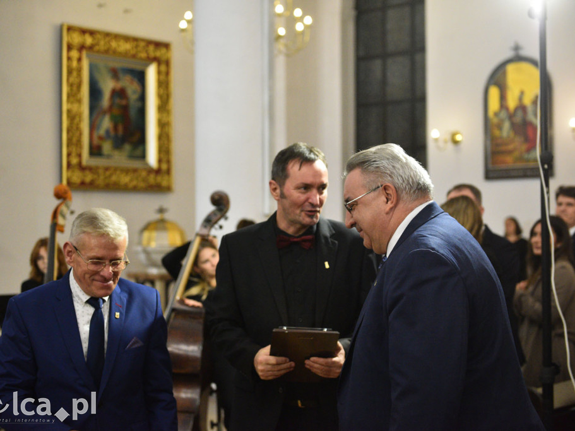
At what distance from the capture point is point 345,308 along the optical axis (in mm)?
2687

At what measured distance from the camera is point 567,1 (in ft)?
29.2

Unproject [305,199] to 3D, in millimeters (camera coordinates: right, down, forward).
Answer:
(72, -65, 2633)

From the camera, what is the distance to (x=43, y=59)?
29.7 feet

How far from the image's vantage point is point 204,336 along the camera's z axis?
4.16 metres

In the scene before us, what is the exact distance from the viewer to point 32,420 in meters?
2.22

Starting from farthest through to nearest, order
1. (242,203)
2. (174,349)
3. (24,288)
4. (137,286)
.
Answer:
(242,203) → (24,288) → (174,349) → (137,286)

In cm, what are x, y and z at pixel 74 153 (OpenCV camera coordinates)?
(-293, -85, 924)

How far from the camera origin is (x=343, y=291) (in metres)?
2.67

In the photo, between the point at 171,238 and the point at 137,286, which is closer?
the point at 137,286

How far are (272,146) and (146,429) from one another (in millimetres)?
5178

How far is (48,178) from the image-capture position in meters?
9.04

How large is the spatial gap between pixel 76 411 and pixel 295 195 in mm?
1113

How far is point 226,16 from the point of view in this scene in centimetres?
668

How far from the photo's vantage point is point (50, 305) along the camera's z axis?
237cm

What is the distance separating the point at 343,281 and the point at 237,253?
453 mm

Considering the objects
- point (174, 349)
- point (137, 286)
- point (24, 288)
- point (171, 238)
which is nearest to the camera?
point (137, 286)

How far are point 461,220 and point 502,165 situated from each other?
5968 millimetres

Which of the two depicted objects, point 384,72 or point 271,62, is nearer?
point 271,62

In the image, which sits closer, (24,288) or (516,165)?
(24,288)

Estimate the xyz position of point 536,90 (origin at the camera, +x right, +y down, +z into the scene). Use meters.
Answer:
(3.45, -1.73, 9.28)

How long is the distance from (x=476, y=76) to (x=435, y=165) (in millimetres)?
1415

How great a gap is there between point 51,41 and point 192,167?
8.98 ft
